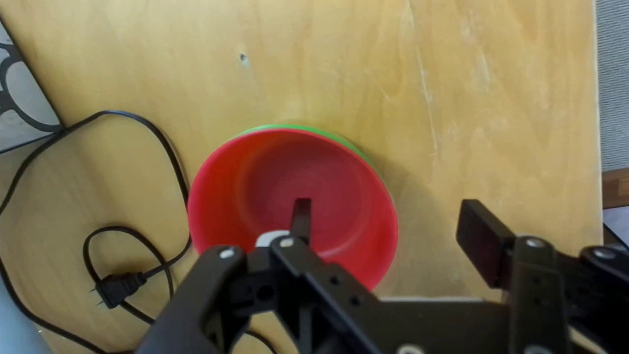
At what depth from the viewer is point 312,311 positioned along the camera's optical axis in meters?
0.099

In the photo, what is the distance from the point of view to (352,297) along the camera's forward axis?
88 millimetres

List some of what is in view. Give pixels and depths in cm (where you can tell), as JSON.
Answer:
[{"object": "black cord", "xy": [113, 113]}, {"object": "pink-red bowl", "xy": [315, 177], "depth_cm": 23.8}]

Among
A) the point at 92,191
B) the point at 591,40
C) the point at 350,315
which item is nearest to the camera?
the point at 350,315

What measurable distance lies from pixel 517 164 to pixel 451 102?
0.189 feet

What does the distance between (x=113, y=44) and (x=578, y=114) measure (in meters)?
0.287

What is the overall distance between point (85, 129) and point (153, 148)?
0.051 m

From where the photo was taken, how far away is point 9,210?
29.5cm

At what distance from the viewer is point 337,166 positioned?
23.2cm

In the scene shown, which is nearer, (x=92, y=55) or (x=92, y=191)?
(x=92, y=55)

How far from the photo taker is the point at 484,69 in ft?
0.678

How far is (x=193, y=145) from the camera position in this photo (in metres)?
0.250

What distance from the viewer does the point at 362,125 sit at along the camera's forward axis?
22.9 cm

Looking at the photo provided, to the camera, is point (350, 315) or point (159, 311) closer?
point (350, 315)

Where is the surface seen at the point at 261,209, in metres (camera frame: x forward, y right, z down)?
(0.253, -0.039, 0.022)

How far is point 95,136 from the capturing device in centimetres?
25.8

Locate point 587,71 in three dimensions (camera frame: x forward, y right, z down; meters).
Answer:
(0.200, 0.150, -0.059)

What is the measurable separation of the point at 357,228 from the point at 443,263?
0.072m
